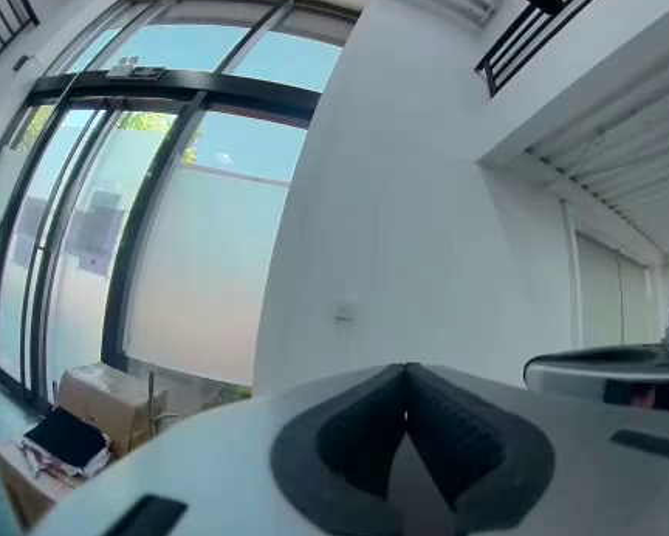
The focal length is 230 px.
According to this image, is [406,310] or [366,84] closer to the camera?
[406,310]

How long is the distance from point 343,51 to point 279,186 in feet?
3.748

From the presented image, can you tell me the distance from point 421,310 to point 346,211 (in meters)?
0.649

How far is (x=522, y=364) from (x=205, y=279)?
2.012 m

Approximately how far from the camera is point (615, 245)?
167.9cm

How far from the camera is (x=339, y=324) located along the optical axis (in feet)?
3.583

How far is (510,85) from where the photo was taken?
3.229 ft

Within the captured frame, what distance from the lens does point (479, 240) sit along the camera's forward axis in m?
1.255

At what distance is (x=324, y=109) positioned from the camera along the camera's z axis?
1256mm

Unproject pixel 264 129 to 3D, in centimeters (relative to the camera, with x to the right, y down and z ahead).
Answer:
(-55.4, -98.0, 156.7)

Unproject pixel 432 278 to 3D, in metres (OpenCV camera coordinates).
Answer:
(0.524, 0.060, 1.179)

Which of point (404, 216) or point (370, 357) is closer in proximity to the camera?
point (370, 357)

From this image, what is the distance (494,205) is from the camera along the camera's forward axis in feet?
4.329

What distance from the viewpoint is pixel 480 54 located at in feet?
5.474

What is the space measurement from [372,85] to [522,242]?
1.574 metres

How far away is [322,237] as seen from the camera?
114.2cm

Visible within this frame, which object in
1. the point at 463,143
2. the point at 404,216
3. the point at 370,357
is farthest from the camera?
the point at 463,143

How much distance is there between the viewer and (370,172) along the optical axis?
122.8cm

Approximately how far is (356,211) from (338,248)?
0.728 ft

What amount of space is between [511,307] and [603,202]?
82.78 inches

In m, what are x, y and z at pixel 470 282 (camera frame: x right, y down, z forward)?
(0.778, 0.097, 1.201)

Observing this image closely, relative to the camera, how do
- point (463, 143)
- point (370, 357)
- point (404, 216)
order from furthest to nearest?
point (463, 143) → point (404, 216) → point (370, 357)
